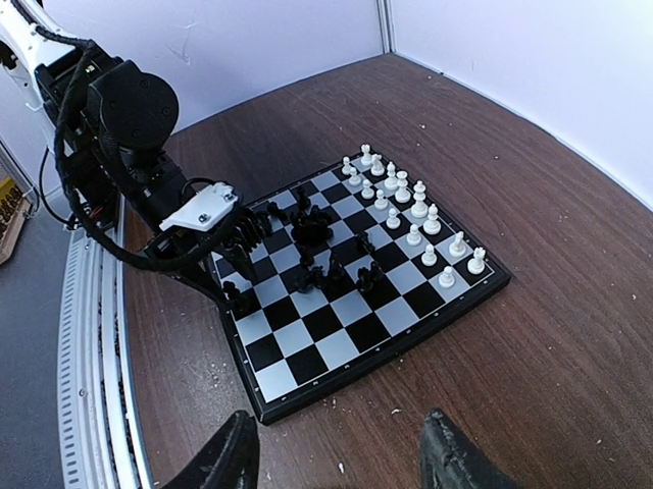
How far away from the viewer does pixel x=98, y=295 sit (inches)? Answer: 16.8 in
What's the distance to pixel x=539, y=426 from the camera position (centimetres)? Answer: 23.6 cm
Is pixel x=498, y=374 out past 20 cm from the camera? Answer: Yes
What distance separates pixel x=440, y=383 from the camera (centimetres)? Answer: 28.4 cm
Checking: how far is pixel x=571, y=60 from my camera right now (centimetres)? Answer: 40.0 cm
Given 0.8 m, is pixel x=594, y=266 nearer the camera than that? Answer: Yes
